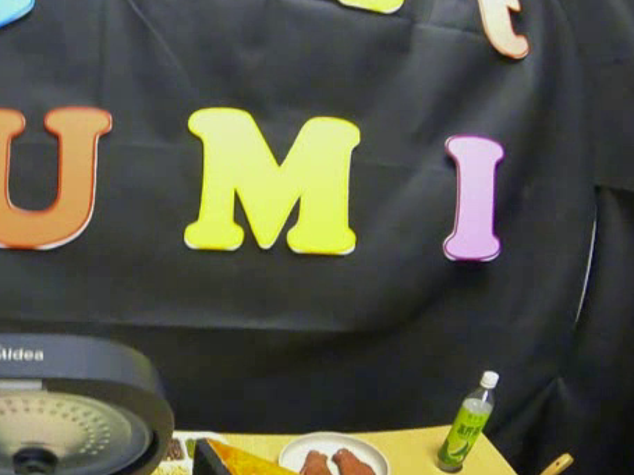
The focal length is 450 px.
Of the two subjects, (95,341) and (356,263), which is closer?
(95,341)

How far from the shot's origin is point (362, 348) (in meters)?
0.916

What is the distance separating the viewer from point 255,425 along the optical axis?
870 millimetres

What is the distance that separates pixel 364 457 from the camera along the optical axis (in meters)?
0.677

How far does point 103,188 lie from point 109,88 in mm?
220

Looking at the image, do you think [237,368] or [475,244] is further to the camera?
[475,244]

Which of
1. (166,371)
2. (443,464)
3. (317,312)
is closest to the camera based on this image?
(443,464)

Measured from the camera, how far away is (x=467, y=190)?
0.944 metres

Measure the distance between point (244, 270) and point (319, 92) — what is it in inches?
16.84

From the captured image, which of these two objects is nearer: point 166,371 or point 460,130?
point 166,371

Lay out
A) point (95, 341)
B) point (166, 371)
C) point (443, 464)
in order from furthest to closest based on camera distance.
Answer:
1. point (166, 371)
2. point (443, 464)
3. point (95, 341)

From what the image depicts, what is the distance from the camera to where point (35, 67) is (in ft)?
2.165

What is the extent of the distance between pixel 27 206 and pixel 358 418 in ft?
2.802

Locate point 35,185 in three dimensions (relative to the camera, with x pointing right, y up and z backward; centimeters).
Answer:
(-50.0, 11.5, -68.3)

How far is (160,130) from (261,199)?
0.782ft

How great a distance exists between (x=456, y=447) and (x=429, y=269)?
401 millimetres

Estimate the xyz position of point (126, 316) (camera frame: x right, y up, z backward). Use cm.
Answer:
(-34.9, -17.1, -75.9)

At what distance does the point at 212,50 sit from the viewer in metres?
0.778

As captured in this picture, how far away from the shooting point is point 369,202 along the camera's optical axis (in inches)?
36.00

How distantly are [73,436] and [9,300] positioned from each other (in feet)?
1.766

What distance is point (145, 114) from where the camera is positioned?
750 millimetres

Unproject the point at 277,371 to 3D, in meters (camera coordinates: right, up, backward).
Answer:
(-0.065, -0.304, -0.874)

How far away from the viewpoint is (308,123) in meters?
0.858
